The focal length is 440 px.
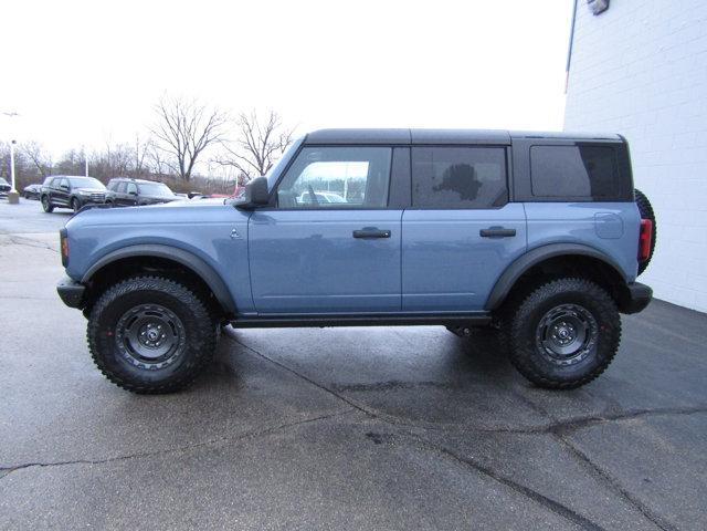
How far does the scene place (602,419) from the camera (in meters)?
3.16

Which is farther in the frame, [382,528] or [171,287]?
[171,287]

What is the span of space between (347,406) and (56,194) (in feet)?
72.9

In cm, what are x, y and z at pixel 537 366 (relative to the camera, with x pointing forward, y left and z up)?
(353, -148, -81)

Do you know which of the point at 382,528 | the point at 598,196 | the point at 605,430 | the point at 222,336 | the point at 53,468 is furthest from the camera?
the point at 222,336

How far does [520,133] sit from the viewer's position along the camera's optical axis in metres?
3.57

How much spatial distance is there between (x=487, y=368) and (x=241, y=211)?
2.62 metres

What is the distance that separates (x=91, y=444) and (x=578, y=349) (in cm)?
362

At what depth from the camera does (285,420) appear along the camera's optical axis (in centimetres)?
302

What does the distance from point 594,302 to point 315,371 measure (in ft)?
7.83

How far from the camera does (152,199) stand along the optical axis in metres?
17.6

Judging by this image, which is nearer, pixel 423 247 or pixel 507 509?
pixel 507 509

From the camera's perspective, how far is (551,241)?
11.2ft

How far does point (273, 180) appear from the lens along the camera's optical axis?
11.1ft

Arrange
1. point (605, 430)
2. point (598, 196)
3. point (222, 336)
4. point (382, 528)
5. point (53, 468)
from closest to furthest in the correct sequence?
point (382, 528) → point (53, 468) → point (605, 430) → point (598, 196) → point (222, 336)

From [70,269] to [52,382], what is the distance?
99 cm

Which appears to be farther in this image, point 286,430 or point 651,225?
point 651,225

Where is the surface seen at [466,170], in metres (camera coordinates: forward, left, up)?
(3.51, -0.91, 0.76)

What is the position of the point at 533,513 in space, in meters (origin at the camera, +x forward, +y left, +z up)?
(2.19, -0.90, -1.24)

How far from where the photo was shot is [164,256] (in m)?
3.22

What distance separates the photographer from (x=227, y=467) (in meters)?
2.50

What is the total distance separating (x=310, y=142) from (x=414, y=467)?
95.3 inches

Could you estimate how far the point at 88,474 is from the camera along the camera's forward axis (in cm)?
241
